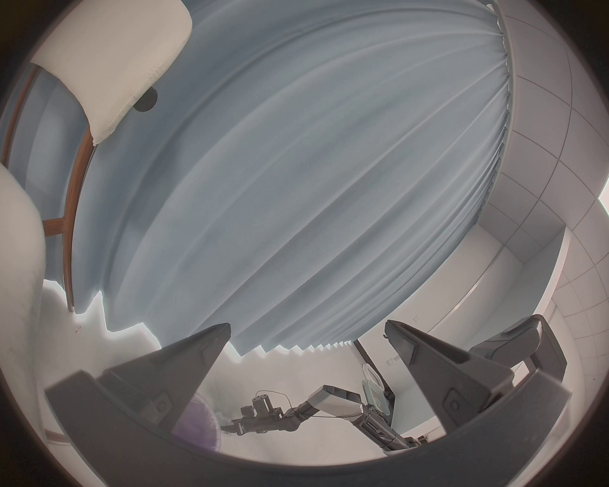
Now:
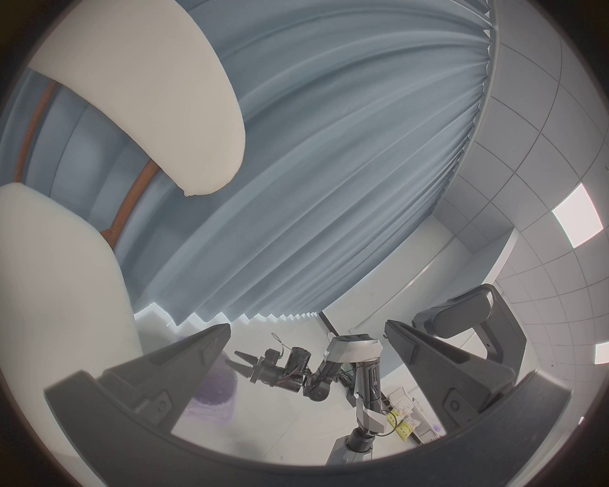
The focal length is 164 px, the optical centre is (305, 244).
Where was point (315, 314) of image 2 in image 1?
[349, 343]
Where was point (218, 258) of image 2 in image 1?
[204, 272]
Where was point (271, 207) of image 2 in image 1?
[280, 193]
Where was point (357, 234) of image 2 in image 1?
[405, 245]
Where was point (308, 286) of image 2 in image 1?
[341, 313]
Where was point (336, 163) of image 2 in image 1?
[375, 126]
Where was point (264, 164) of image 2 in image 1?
[256, 107]
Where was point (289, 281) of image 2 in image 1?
[317, 308]
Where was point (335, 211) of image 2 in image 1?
[379, 206]
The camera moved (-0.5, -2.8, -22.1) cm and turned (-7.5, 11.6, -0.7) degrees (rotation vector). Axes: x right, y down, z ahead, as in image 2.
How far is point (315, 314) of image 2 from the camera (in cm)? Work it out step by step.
Match in image 1: (349, 343)
Lens distortion: too large to triangulate
Depth by eye ≈ 262.8 cm
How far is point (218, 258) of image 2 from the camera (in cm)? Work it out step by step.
Match in image 1: (204, 272)
Lens distortion: too large to triangulate
Depth by eye ≈ 51.5 cm
